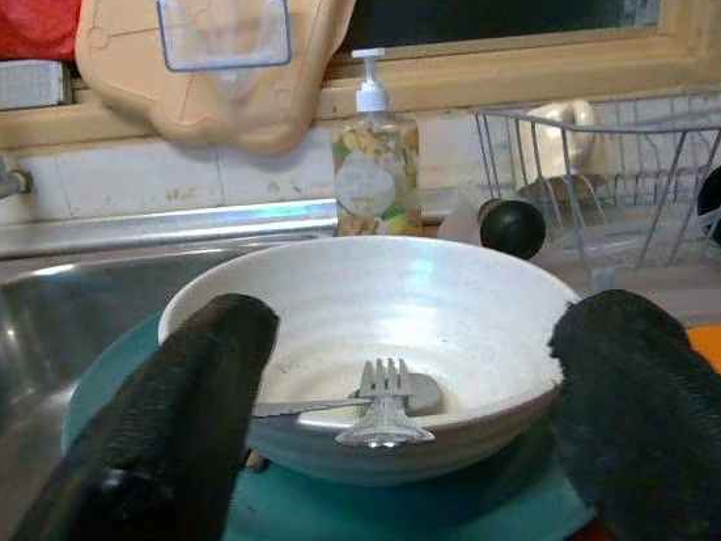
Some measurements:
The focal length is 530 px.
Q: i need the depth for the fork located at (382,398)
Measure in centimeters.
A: About 23.2 cm.
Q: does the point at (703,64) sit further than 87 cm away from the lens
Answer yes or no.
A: no
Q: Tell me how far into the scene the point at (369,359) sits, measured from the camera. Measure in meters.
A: Roughly 0.263 m from the viewpoint.
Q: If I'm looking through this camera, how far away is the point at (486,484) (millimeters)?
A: 198 mm from the camera.
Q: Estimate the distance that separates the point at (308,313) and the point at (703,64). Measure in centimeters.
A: 55.4 cm or so.
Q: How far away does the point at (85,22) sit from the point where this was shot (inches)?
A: Around 22.0 in.
